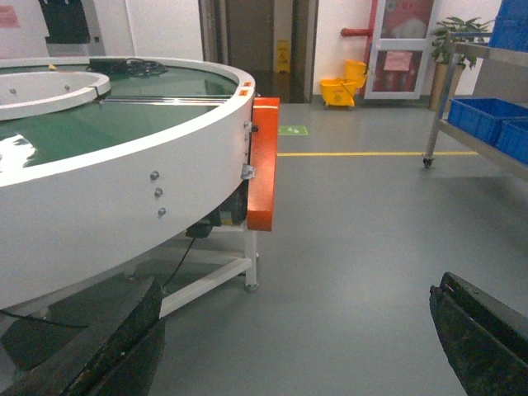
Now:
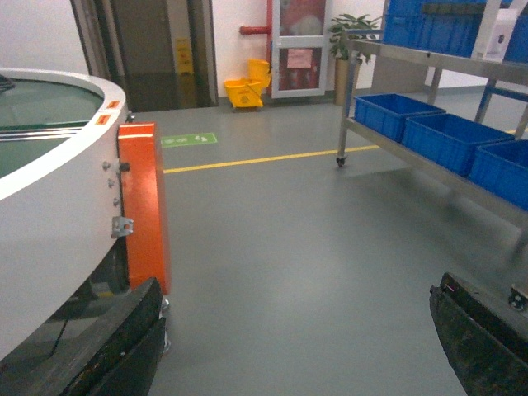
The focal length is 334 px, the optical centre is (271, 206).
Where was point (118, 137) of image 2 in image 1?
[253, 106]
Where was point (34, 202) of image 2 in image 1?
[209, 137]
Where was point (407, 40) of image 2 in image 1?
[516, 42]
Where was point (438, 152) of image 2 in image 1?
out of view
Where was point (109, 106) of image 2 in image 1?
[244, 84]
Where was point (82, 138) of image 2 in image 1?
[231, 103]
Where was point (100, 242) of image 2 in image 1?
[232, 180]
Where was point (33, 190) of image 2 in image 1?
[209, 129]
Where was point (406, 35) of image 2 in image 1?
[516, 38]
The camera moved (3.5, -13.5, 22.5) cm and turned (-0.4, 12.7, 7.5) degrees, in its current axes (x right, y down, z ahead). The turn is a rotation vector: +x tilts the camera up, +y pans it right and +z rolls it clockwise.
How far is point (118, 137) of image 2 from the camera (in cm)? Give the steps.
In image 1: (253, 106)
Lens distortion: small
Corrected for the turn = (253, 106) rotated by (0.4, -12.7, -7.5) degrees = (163, 108)
Parallax in x = 163 - 118 = 45 px
Pixels from centre = 163 - 271 = -108 px
Depth = (focal length * move right - pixels from centre * move ahead) / parallax = (334 * 3.5 - (-108) * 22.5) / 45 = (1169 - (-2430)) / 45 = 3599 / 45 = 80.0 cm
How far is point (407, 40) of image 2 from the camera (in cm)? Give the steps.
In image 1: (516, 42)
Lens distortion: small
Corrected for the turn = (516, 42) rotated by (0.4, -12.7, -7.5) degrees = (398, 35)
Parallax in x = 398 - 407 = -9 px, too small to triangulate
Depth by eye ~ 191.8 cm
